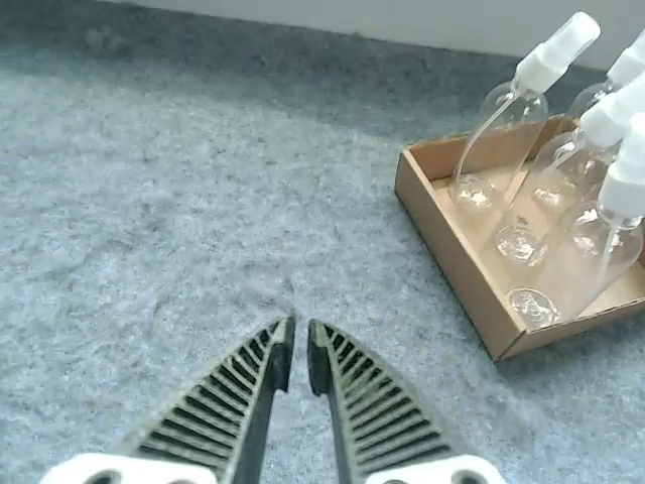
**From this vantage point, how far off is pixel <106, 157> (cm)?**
approx. 35.4 centimetres

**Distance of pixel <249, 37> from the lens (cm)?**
approx. 47.2 centimetres

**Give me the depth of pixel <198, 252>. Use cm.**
approx. 30.8 centimetres

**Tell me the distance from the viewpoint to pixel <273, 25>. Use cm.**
approx. 48.9 centimetres

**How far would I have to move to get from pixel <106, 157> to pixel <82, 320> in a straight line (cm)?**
approx. 14.0 centimetres

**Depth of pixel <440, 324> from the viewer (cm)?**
approx. 29.1 centimetres

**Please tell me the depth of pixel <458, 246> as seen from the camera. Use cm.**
approx. 28.3 centimetres

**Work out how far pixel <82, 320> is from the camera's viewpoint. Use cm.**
approx. 27.3 centimetres

